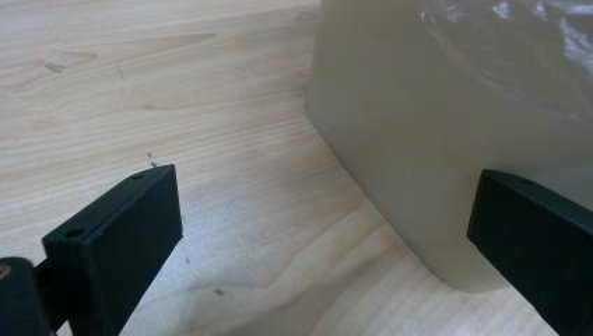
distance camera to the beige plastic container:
4.5 inches.
